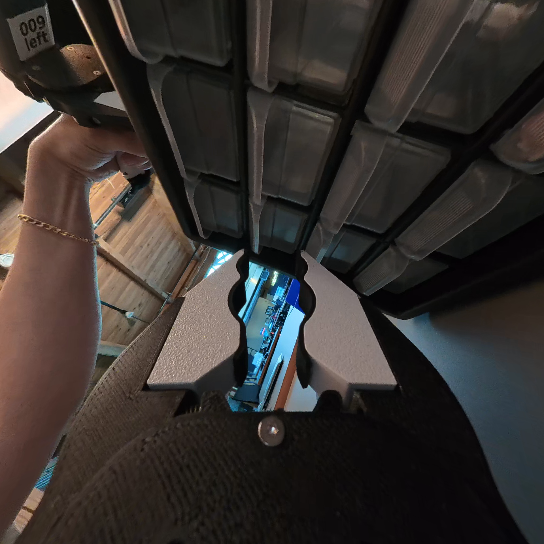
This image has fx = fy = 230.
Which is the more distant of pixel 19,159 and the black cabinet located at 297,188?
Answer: It would be pixel 19,159.
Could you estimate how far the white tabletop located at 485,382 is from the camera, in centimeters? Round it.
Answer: 11 cm.
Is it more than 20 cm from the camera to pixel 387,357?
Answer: No
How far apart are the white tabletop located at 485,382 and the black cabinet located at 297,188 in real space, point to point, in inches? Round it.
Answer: My estimate is 5 in.
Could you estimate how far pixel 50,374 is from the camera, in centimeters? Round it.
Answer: Close to 22 cm.
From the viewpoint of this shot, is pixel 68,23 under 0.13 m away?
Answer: No
